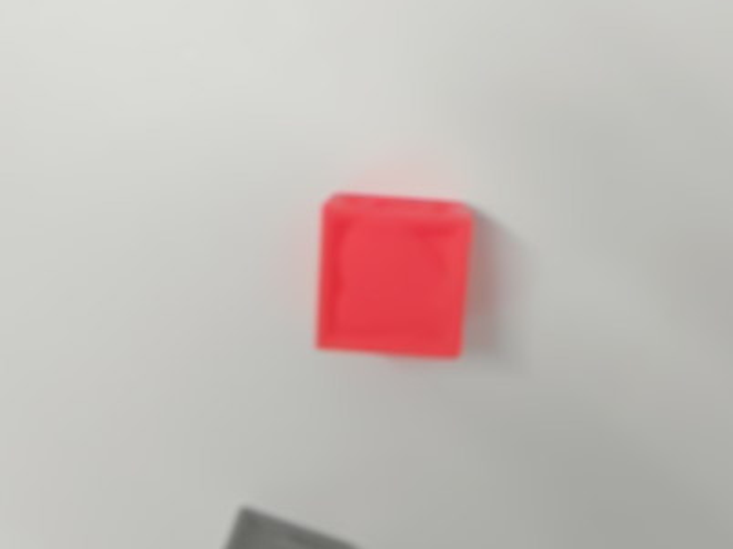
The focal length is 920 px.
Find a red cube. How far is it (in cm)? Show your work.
Location: (391, 250)
Edges: (321, 270), (466, 281)
Apparent span = sqrt((466 - 321)^2 + (281 - 270)^2) = 145 px
True span: about 5.3 cm
Distance from the camera = focal length * true span / apparent span = 920 * 5.3 / 145 = 33.6 cm
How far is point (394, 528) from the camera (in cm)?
41.9
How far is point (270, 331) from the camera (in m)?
0.395
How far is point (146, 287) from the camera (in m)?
0.389
